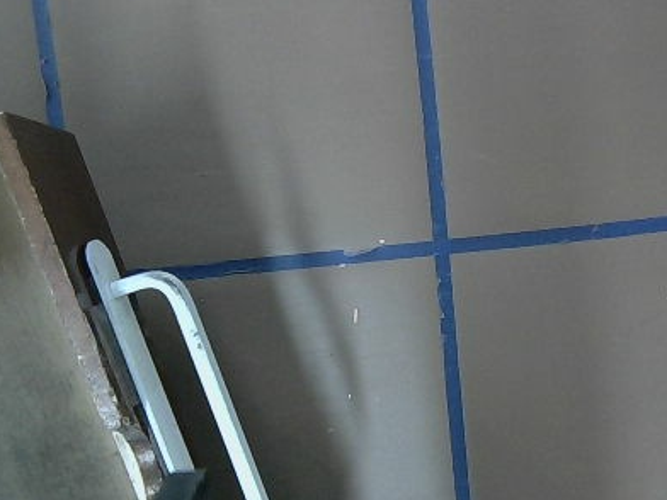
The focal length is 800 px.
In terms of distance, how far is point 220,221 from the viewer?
20.30 inches

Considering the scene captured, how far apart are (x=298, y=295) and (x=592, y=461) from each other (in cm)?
22.1

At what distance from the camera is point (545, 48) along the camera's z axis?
49.3cm

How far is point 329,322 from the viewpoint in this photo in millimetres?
515

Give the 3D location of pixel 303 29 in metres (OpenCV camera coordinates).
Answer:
(-0.018, -0.136, 0.504)

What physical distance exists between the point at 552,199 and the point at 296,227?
0.533ft

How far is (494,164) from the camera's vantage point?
0.499 m

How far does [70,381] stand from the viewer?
1.315ft

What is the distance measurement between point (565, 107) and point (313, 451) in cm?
27.3

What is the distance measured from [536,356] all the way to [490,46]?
19.7 cm

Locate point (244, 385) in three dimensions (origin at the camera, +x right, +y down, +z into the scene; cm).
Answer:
(-5.8, 8.9, 52.2)

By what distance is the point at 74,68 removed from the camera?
516mm

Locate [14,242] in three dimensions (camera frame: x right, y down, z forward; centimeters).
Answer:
(-15.5, -0.3, 40.0)

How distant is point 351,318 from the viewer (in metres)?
0.513

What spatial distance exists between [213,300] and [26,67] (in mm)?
186

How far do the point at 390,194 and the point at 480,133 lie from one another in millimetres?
68

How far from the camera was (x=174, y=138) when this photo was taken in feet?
1.687

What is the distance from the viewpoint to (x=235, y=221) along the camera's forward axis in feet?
1.689
